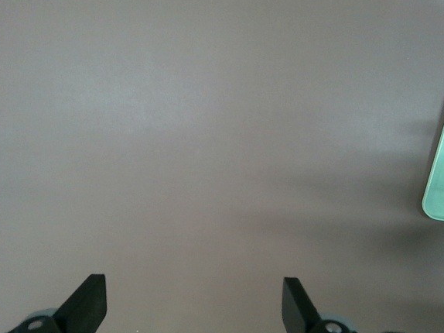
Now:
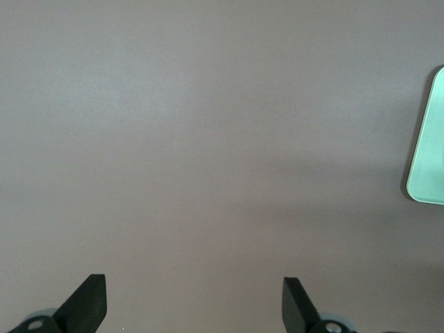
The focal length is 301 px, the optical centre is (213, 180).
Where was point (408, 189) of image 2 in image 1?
[423, 206]
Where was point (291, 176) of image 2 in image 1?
[308, 189]
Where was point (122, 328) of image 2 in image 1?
[136, 331]
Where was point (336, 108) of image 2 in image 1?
[354, 125]
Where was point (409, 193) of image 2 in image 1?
[424, 211]
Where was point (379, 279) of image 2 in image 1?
[392, 294]
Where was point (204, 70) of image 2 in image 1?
[229, 84]
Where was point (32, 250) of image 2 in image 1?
[54, 250]
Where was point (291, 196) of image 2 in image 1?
[307, 208]
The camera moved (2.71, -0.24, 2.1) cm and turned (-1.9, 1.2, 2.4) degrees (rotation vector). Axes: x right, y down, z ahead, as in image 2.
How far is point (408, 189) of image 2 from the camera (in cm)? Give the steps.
Match in image 1: (423, 206)
Lens distortion: small
With the camera's turn undone = (423, 206) rotated by (1.9, -1.2, -2.4) degrees = (414, 187)
Shift in x = 414 - 408 = 6 px, too small to triangulate
Estimated depth ~ 59.9 cm
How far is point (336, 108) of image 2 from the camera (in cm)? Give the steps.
Match in image 1: (354, 125)
Lens distortion: small
With the camera's turn undone = (354, 125) rotated by (1.9, -1.2, -2.4) degrees = (345, 109)
Shift in x = 345 - 336 = 9 px, too small to triangulate
Estimated depth ~ 57.8 cm
